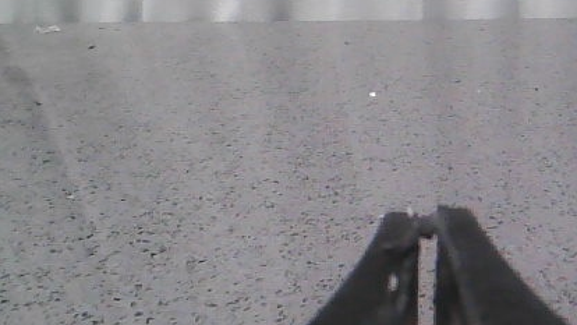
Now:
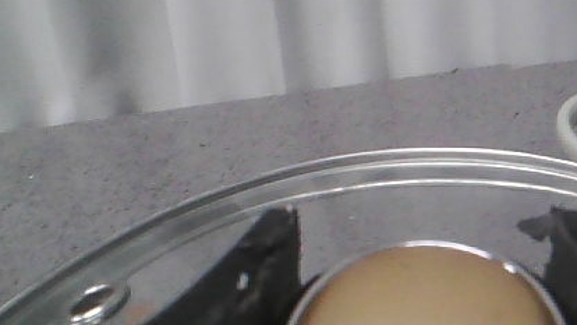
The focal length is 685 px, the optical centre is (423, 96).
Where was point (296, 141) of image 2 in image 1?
[431, 49]
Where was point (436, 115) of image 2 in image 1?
[564, 44]
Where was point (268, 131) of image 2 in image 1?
[406, 41]
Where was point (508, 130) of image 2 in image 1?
out of view
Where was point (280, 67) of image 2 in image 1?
out of view
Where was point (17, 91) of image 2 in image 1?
out of view
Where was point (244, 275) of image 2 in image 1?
on the gripper
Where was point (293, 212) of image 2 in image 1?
on the gripper
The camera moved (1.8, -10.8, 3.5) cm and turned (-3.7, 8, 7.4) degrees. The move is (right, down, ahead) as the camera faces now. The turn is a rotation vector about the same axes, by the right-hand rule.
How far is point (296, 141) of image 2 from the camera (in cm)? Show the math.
Same point in image 1: (431, 49)
Lens distortion: small
With the camera's turn undone = (431, 49) rotated by (3.7, -8, -7.4) degrees = (326, 9)
Disparity in y = 9 − 141 = -132 px
Pixels from centre = 9 − 96 = -87 px
Depth = (focal length × move down − pixels from centre × move ahead) ÷ disparity = (685 × (-10.8) − (-87) × 3.5) ÷ (-132) = (-7398 − (-304.5)) ÷ (-132) = -7093.5 ÷ (-132) = 53.7 cm
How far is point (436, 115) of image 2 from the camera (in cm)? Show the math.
Same point in image 1: (564, 44)
Lens distortion: small
With the camera's turn undone = (564, 44) rotated by (3.7, -8, -7.4) degrees = (457, -11)
Disparity in y = -11 − 115 = -126 px
Pixels from centre = -11 − 96 = -107 px
Depth = (focal length × move down − pixels from centre × move ahead) ÷ disparity = (685 × (-10.8) − (-107) × 3.5) ÷ (-126) = (-7398 − (-374.5)) ÷ (-126) = -7023.5 ÷ (-126) = 55.7 cm
